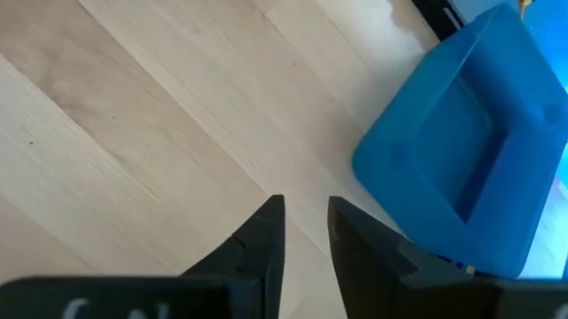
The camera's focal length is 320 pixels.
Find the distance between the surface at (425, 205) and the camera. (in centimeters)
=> Depth: 20.3 centimeters.
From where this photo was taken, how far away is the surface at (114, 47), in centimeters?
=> Looks like 17.6 centimeters.
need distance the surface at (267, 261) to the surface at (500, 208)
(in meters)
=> Somewhere around 0.259 meters.
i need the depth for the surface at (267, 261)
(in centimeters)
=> Roughly 6.3 centimeters from the viewpoint.
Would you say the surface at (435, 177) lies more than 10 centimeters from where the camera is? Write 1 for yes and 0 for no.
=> 1
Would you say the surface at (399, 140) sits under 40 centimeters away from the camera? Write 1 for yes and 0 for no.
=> 1
